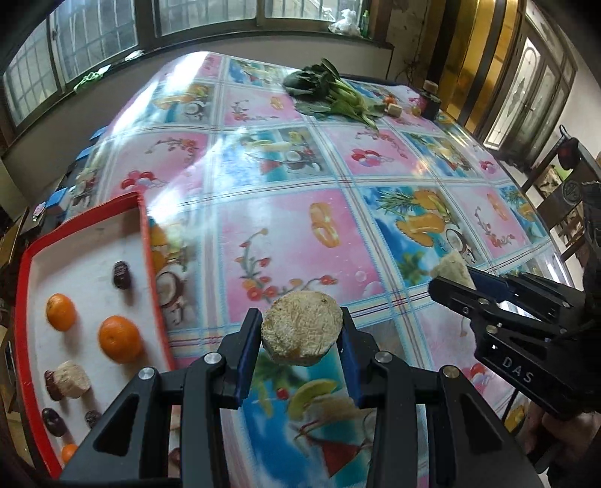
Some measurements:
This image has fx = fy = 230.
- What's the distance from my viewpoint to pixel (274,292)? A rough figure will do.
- Around 7 inches.
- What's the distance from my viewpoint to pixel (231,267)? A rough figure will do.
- Around 7 inches.
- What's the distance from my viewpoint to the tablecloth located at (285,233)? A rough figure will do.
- Around 8 inches.
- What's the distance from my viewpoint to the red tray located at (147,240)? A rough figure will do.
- Around 6 inches.
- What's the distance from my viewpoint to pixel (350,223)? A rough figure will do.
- Around 9 inches.
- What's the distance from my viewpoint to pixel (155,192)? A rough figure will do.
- Around 9 inches.
